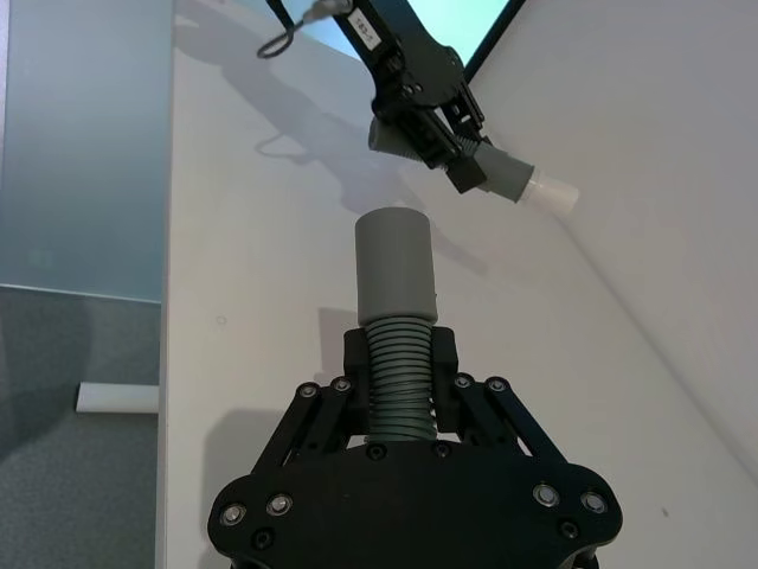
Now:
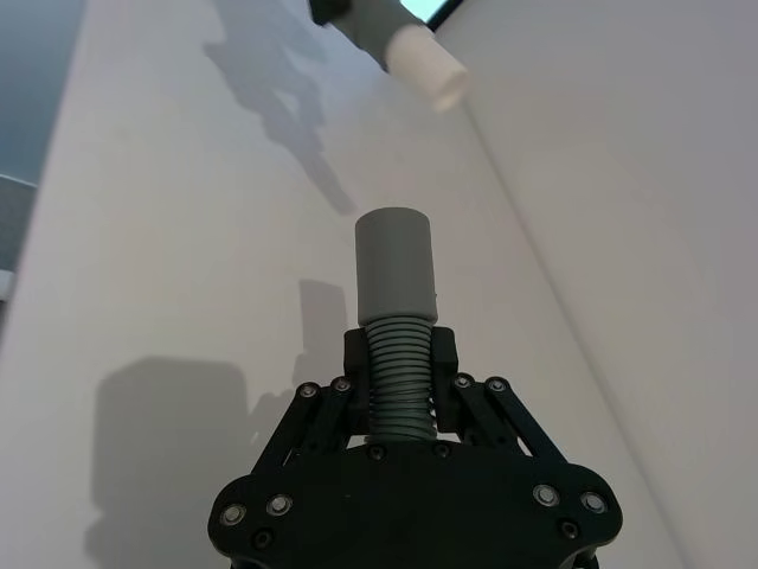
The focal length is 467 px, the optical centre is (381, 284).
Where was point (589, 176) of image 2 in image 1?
[653, 214]
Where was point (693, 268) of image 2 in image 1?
out of view
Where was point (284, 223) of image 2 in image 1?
hidden
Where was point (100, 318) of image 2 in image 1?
hidden
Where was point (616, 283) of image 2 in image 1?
[711, 325]
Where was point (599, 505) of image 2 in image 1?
on the gripper
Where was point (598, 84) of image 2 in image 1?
[643, 120]
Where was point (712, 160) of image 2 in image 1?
out of view
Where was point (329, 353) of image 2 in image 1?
hidden
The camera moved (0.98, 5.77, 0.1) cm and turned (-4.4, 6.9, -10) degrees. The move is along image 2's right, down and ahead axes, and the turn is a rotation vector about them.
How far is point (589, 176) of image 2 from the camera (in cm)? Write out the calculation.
In image 1: (653, 214)
Lens distortion: small
Without the rotation = (653, 214) rotated by (4.4, -6.9, 10) degrees = (595, 224)
Parallax in y = 224 - 176 = 48 px
Pixels from centre = 224 - 284 = -60 px
Depth = (focal length * move down - pixels from centre * move ahead) / parallax = (467 * 5.77 - (-60) * 0.1) / 48 = (2694.59 - (-6)) / 48 = 2700.59 / 48 = 56.3 cm
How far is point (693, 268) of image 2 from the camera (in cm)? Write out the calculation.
In image 1: out of view, so can't triangulate
Depth by eye: about 45.2 cm
